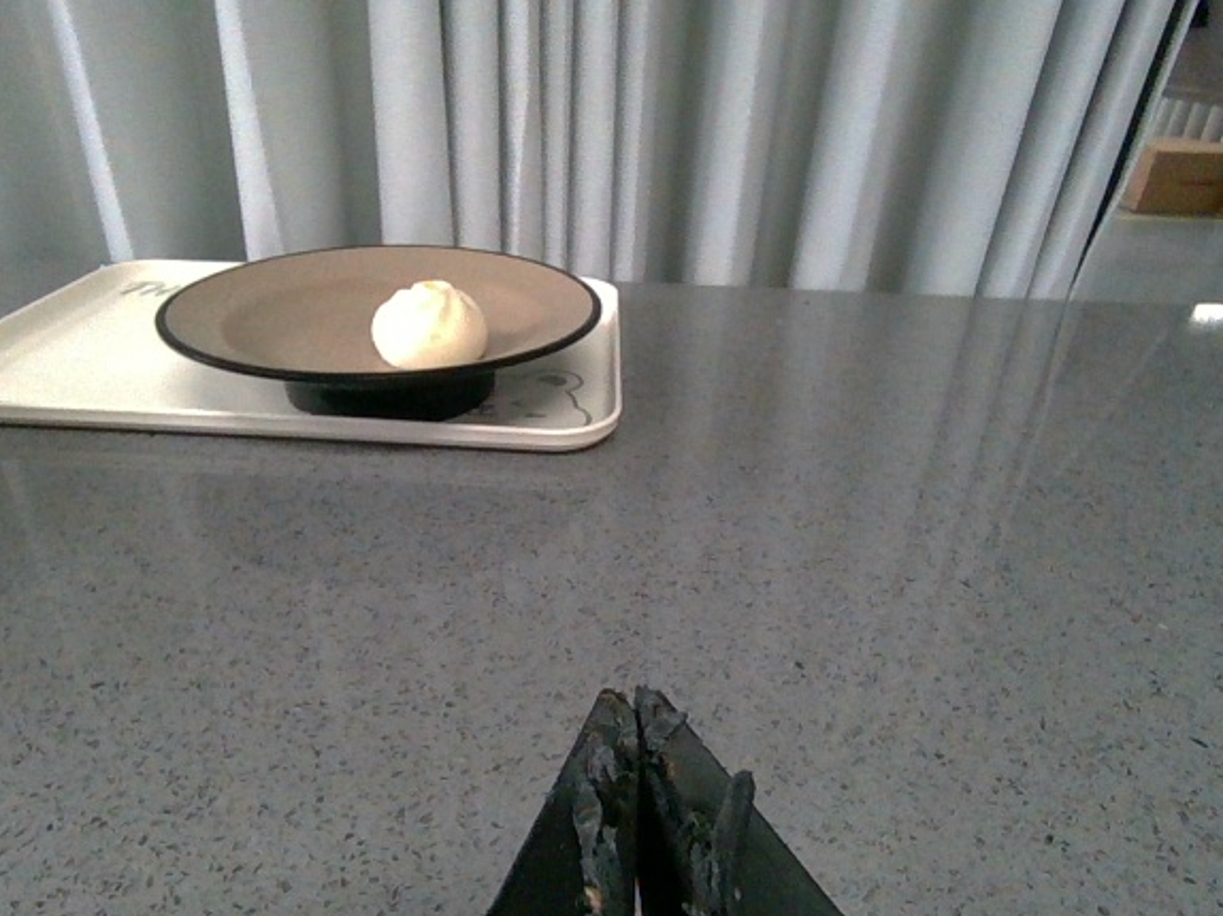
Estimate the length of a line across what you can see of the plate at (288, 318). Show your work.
Actual span ≈ 21.6 cm
Opposite edges: (158, 317), (597, 317)
Span in pixels = 597 - 158 = 439 px
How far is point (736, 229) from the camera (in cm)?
66.1
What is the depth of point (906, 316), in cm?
61.9
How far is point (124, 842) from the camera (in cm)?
21.4
